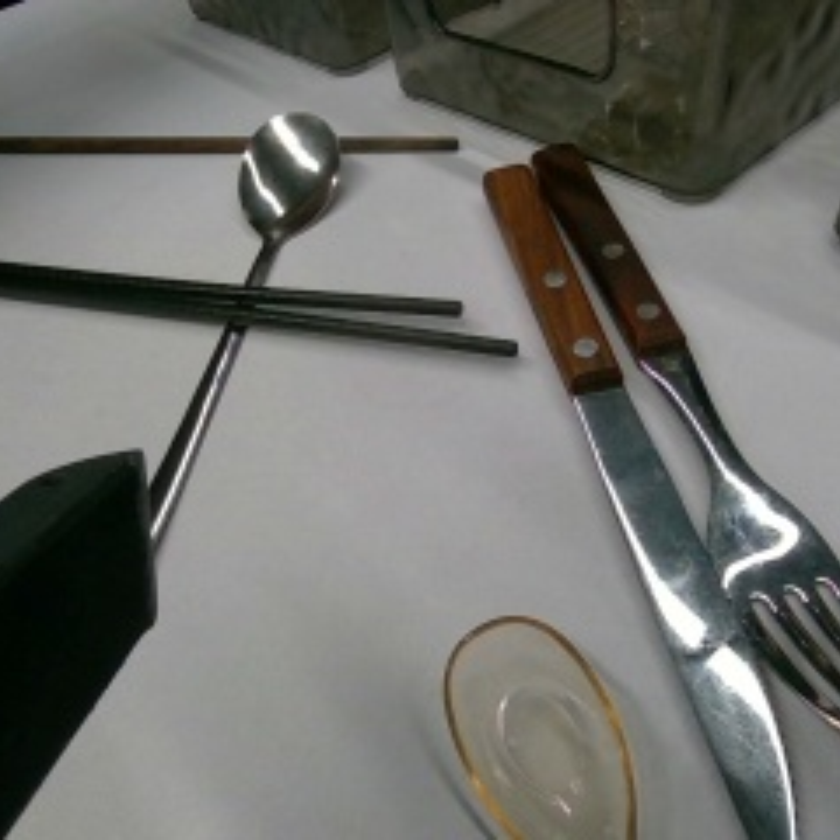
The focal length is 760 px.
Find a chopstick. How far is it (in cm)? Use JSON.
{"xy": [124, 292], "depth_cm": 24.1}
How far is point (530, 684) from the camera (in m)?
0.14
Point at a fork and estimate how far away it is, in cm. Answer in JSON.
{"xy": [789, 586], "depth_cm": 14.3}
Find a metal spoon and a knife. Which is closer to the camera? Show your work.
Metal spoon: at (292, 159), depth ≈ 25.9 cm
Knife: at (712, 656), depth ≈ 13.6 cm
Comparison: 13.6 < 25.9
Closer to the camera: knife
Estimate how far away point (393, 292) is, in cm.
22.4
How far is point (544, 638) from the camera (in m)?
0.14
